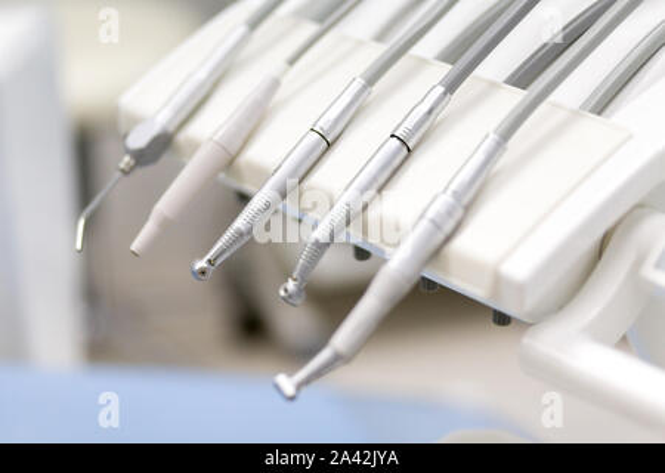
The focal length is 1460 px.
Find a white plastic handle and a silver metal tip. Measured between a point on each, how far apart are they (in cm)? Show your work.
White plastic handle: at (209, 161), depth ≈ 77.4 cm
Silver metal tip: at (93, 209), depth ≈ 78.9 cm
Offset across the image ≈ 6.8 cm
Depth offset = 78.9 − 77.4 = 1.5 cm
Total distance = √(offset across the image² + depth offset²) = √(6.8² + 1.5²) = 7.0 cm
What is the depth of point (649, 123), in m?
0.716
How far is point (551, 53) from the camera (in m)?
0.774
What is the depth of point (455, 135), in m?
0.737
